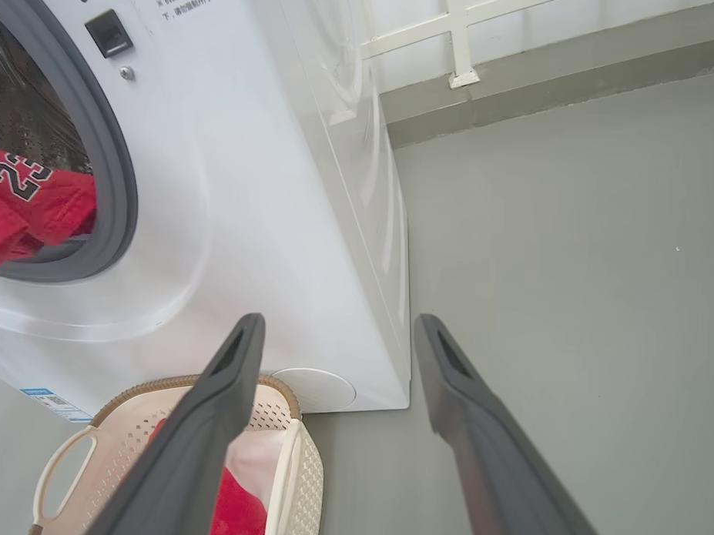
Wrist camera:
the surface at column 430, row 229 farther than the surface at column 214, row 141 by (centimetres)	51.9
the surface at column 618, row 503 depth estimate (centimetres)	35.9
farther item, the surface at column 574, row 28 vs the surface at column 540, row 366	surface at column 574, row 28
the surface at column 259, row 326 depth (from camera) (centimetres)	10.0
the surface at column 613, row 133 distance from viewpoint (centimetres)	83.0
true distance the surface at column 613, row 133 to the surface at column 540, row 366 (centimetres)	60.2
